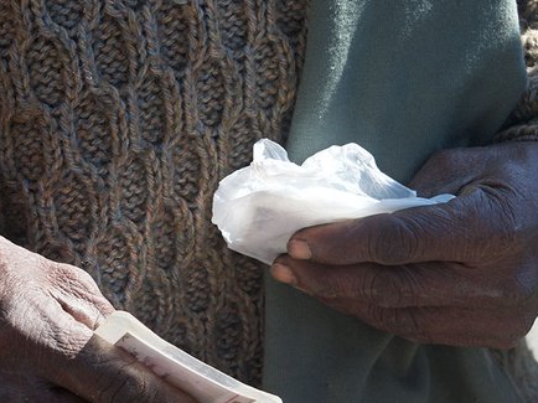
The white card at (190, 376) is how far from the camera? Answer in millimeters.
It's about 765 millimeters away.
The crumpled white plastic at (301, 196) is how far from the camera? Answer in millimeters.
It's about 817 millimeters away.
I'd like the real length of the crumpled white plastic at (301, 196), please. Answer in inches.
4.4 inches, roughly.
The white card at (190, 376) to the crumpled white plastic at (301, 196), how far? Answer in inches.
It's about 4.3 inches.
